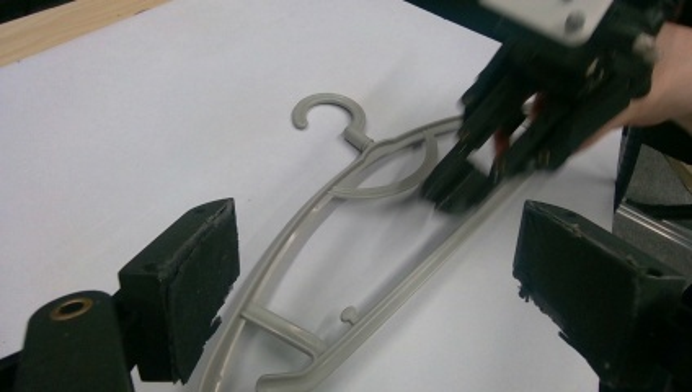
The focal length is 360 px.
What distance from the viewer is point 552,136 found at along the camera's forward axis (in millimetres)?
189

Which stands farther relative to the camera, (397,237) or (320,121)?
(320,121)

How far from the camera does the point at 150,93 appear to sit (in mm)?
308

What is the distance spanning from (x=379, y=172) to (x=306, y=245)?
3.69 inches

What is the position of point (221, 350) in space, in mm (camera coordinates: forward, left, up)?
(196, 69, -86)

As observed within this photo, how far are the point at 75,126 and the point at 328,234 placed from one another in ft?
0.705

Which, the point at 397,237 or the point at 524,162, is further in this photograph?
the point at 397,237

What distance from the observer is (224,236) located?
8.8 centimetres

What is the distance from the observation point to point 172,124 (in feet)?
0.951

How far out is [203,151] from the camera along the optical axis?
0.279 m

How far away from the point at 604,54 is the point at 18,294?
0.334 meters

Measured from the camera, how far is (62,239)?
8.63 inches

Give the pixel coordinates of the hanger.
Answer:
(356, 138)

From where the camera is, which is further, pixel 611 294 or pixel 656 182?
pixel 656 182

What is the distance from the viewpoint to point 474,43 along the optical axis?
0.455 meters

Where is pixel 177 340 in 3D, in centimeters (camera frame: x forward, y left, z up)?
(6.7, 3.2, -2.8)

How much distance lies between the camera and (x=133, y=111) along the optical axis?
29.2cm

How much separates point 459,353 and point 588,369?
8.6cm
